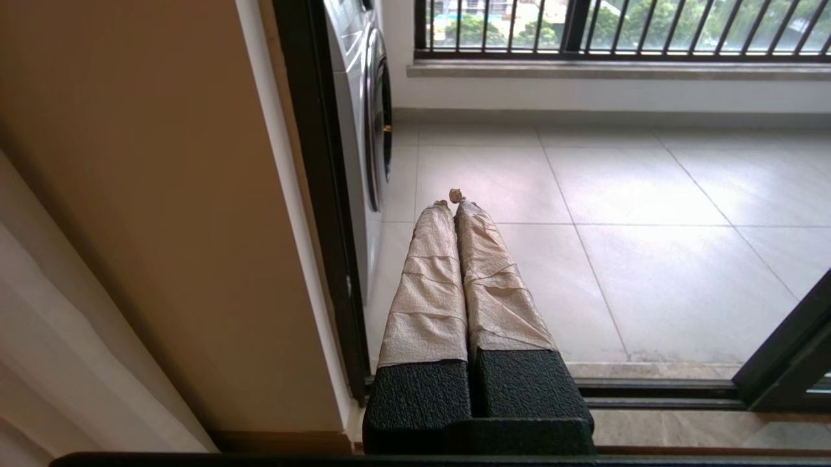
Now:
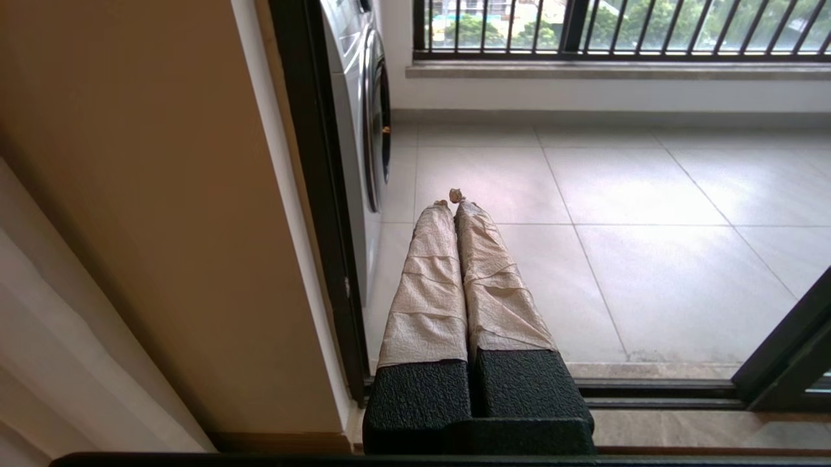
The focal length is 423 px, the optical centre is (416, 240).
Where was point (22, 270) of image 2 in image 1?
[24, 268]
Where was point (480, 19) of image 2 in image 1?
[481, 19]
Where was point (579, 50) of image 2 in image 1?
[580, 50]
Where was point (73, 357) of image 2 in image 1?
[75, 355]
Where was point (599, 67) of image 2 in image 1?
[600, 66]
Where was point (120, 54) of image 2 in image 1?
[123, 51]
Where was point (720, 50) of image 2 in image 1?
[722, 51]
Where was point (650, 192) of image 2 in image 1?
[651, 193]
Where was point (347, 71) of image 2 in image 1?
[349, 70]
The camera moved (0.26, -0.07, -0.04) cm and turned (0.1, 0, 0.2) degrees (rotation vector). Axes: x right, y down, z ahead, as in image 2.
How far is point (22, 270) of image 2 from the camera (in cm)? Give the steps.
Match in image 1: (24, 268)
Lens distortion: small
Without the rotation = (24, 268) rotated by (-0.1, 0, -0.2) degrees = (24, 270)
Parallax in x = 24 − 22 = 2 px, too small to triangulate
Depth ≈ 38.7 cm
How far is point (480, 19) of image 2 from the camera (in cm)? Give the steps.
Match in image 1: (481, 19)
Lens distortion: small
Without the rotation = (481, 19) rotated by (-0.1, 0, -0.2) degrees = (480, 20)
Parallax in y = 20 − 19 = 1 px, too small to triangulate
Depth ≈ 185.0 cm
